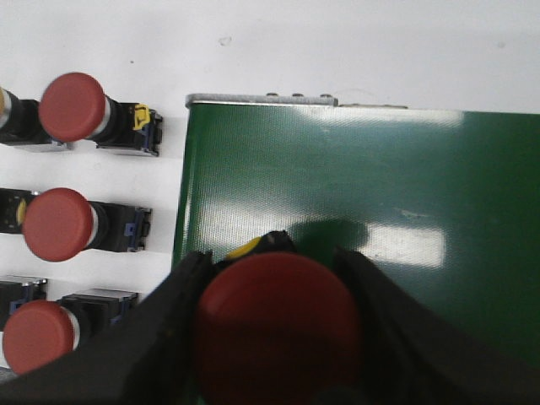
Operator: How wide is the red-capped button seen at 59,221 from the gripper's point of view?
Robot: The red-capped button seen at 59,221 measures 1.4 in across.
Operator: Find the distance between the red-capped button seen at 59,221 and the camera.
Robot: The camera depth at the red-capped button seen at 59,221 is 8.4 in.
